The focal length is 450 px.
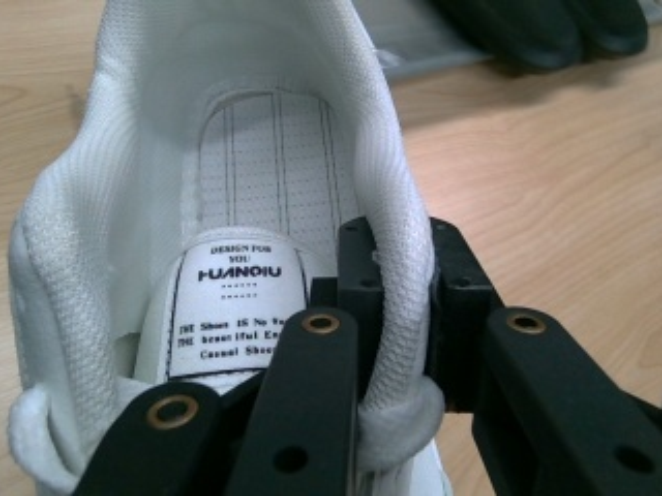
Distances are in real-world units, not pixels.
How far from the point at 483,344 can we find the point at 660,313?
0.30 metres

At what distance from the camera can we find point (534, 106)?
13.12 inches

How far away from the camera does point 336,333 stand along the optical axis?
2.89 inches

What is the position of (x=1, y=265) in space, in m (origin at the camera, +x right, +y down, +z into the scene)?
(-0.139, 0.007, 0.195)

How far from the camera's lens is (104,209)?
0.319 feet

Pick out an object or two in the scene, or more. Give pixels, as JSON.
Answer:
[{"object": "HUANOIU insole label", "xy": [232, 304]}]

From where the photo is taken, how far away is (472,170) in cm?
29.2

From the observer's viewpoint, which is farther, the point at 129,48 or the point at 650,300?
the point at 650,300

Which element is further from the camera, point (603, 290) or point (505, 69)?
point (505, 69)

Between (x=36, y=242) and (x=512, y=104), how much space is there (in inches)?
12.80

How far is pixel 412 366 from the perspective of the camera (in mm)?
80

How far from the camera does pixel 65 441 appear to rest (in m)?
0.08

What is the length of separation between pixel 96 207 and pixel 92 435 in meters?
0.04

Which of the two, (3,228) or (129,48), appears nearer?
(129,48)

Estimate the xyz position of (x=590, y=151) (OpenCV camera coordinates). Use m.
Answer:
(0.198, -0.073, 0.333)

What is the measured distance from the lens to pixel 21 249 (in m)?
0.08

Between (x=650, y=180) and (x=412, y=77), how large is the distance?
8.25 inches

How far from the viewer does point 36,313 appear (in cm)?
8.4
